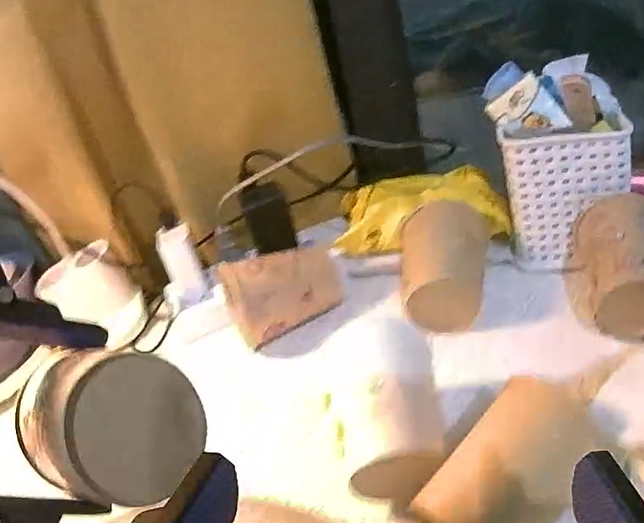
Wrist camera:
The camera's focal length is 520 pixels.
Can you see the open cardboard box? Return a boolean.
false
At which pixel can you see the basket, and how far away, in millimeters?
566,201, 372 mm
